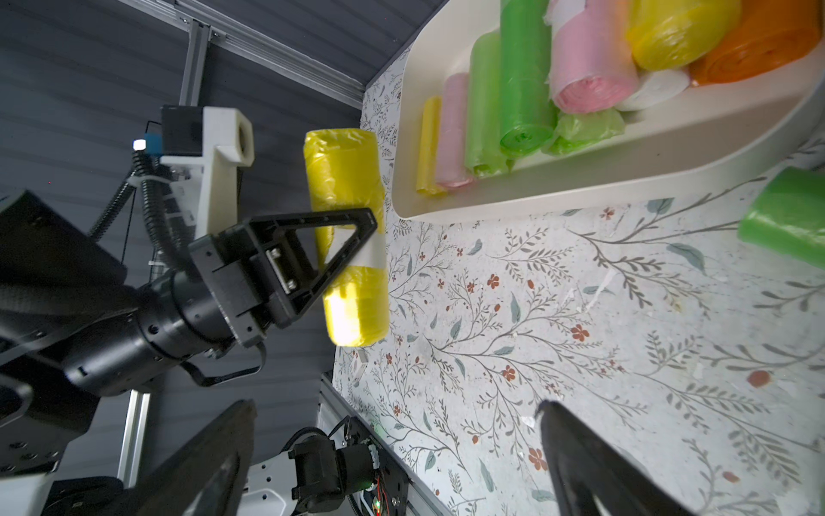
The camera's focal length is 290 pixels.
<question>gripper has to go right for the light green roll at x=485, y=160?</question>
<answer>yes</answer>
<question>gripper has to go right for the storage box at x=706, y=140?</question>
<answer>yes</answer>
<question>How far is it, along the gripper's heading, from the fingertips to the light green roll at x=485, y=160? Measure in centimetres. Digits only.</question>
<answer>26.6</answer>
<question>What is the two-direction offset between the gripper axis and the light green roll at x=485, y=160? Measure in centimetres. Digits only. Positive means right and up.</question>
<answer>9.2, 3.1</answer>
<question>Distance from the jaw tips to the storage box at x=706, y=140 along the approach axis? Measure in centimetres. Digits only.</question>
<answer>15.6</answer>
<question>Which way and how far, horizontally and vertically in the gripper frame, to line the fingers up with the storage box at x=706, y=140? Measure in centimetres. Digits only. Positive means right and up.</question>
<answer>21.6, 6.3</answer>
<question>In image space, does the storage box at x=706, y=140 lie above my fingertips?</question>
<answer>yes</answer>
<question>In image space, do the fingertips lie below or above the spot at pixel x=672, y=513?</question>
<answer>above</answer>
